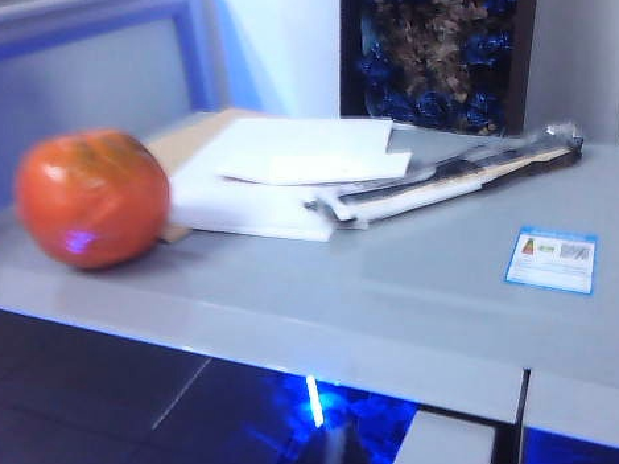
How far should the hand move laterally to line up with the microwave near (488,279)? Centering the tool tip on the microwave near (488,279) calls for a sideways translation of 2.3 inches right.
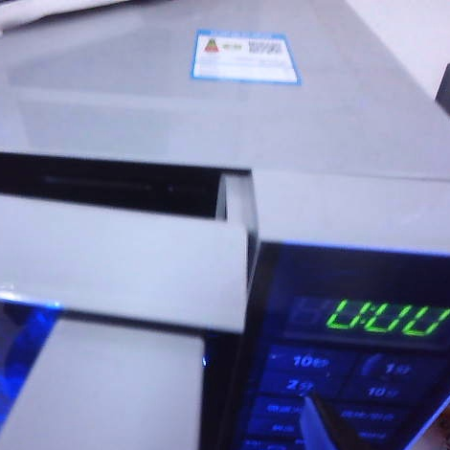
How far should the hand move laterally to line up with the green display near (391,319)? Centering the tool tip on the green display near (391,319) calls for a sideways translation of 2.7 inches right.
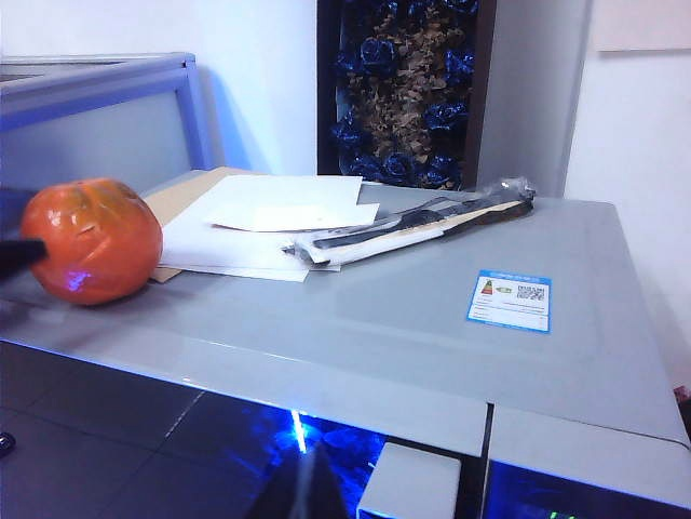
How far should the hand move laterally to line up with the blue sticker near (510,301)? Centering the tool tip on the blue sticker near (510,301) calls for a sideways translation of 4.0 inches right.
